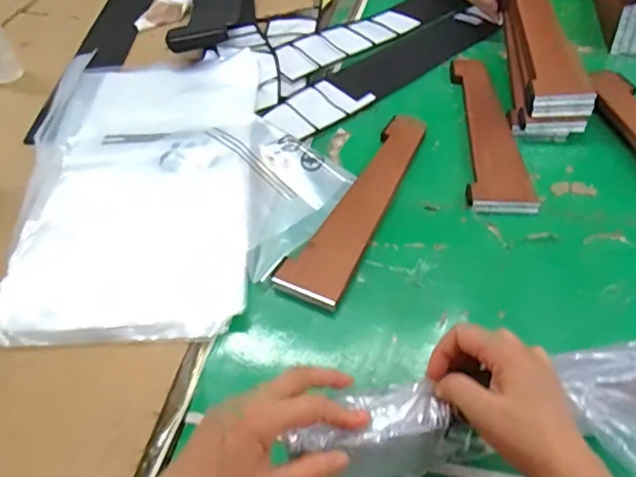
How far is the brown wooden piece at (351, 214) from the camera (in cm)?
67.8
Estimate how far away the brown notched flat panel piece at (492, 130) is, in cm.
75.6
